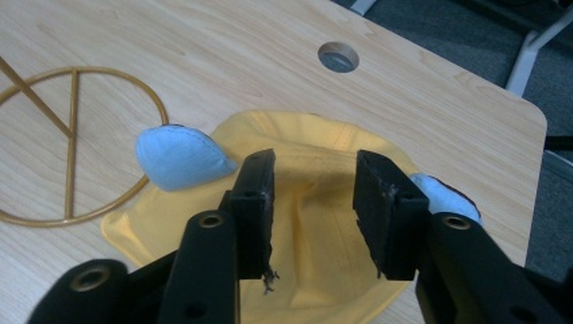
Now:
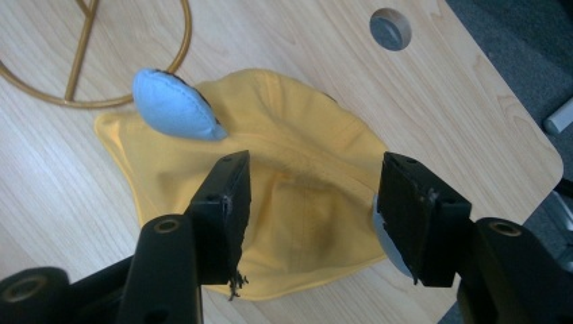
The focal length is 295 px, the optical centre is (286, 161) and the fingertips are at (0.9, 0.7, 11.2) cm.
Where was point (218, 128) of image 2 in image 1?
[228, 160]
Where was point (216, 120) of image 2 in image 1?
[225, 153]
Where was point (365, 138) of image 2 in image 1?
[362, 135]
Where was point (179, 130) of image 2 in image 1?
[192, 172]
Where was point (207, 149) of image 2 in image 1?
[224, 186]
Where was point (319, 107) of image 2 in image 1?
[308, 123]
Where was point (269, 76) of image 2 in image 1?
[254, 112]
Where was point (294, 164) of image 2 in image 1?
[311, 167]
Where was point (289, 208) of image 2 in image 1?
[322, 224]
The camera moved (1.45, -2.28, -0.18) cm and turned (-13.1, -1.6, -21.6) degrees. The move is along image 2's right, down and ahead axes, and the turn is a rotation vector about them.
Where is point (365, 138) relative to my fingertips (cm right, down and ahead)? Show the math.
Match in image 1: (362, 135)
Lens distortion: small
Corrected for the turn = (362, 135) rotated by (13.1, 1.6, 21.6) degrees = (391, 99)
Parallax in y = 99 − 138 = -39 px
Pixels from centre = 99 − 161 = -62 px
Depth = (focal length × move down − pixels from centre × move ahead) ÷ parallax = (295 × (-2.28) − (-62) × (-0.18)) ÷ (-39) = (-672.6 − 11.16) ÷ (-39) = -683.76 ÷ (-39) = 17.5 cm
Right of the camera = (x − centre x) × depth ÷ focal length = (365 − 286) × 17.5 ÷ 295 = 4.7 cm
Down from the camera = (y − centre y) × depth ÷ focal length = (138 − 161) × 17.5 ÷ 295 = -1.4 cm
Offset = (right, down, depth) − fingertips = (4.7, -1.4, 17.5) − (0.9, 0.7, 11.2) = (3.8, -2.1, 6.3) cm
Is that point where the fingertips would close? no
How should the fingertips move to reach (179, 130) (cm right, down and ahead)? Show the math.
Match in image 1: (192, 172)
Lens distortion: small
Corrected for the turn = (192, 172) rotated by (13.1, 1.6, 21.6) degrees = (213, 71)
Parallax in y = 71 − 130 = -59 px
Pixels from centre = 71 − 161 = -90 px
Depth = (focal length × move down − pixels from centre × move ahead) ÷ parallax = (295 × (-2.28) − (-90) × (-0.18)) ÷ (-59) = (-672.6 − 16.2) ÷ (-59) = -688.8 ÷ (-59) = 11.7 cm
Right of the camera = (x − centre x) × depth ÷ focal length = (179 − 286) × 11.7 ÷ 295 = -4.2 cm
Down from the camera = (y − centre y) × depth ÷ focal length = (130 − 161) × 11.7 ÷ 295 = -1.2 cm
Offset = (right, down, depth) − fingertips = (-4.2, -1.2, 11.7) − (0.9, 0.7, 11.2) = (-5.1, -1.9, 0.5) cm
Is that point where the fingertips would close? no
